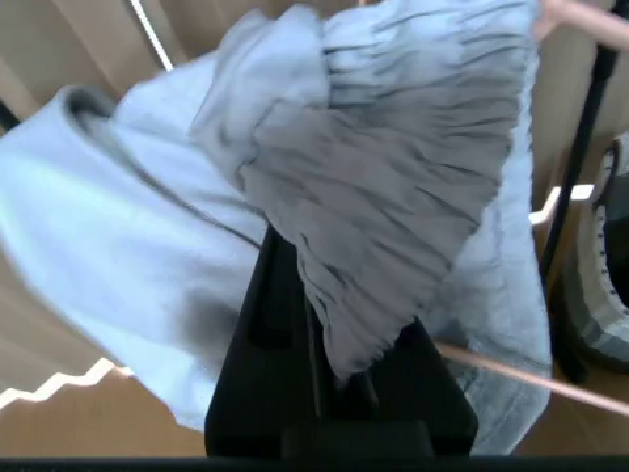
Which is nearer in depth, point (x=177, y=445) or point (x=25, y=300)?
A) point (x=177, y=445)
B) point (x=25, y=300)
B)
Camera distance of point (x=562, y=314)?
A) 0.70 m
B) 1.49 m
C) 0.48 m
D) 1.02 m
D)
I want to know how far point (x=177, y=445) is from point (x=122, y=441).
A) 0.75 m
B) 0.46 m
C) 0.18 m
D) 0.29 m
C)
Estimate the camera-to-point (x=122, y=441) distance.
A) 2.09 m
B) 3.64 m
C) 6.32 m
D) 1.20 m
D)
